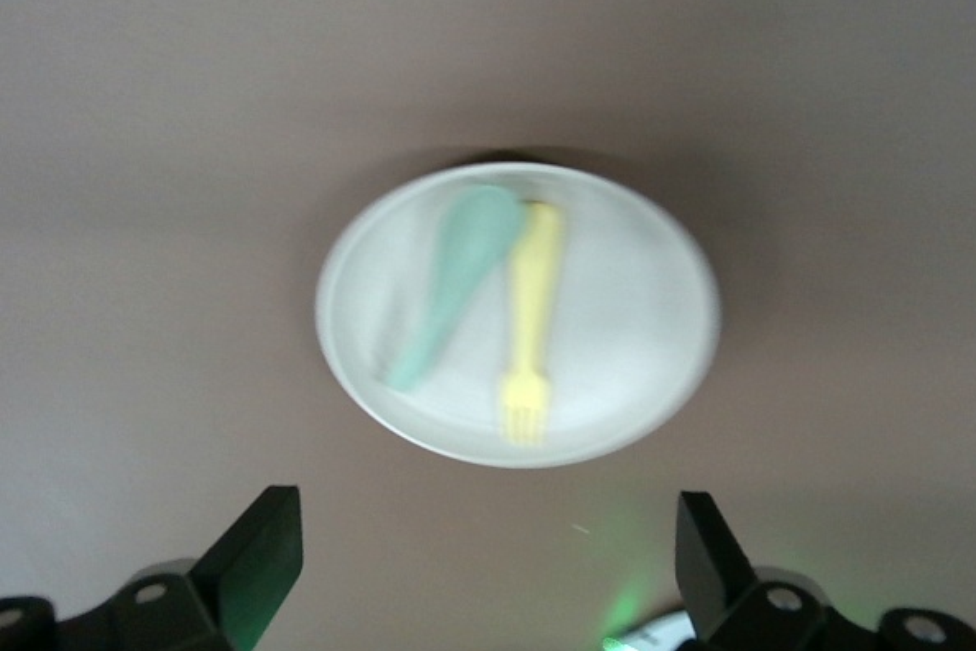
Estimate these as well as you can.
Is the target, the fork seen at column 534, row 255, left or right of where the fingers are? right
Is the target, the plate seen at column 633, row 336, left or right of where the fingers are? right
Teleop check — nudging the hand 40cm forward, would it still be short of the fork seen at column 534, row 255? nope
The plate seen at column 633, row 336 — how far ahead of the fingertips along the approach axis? 193mm
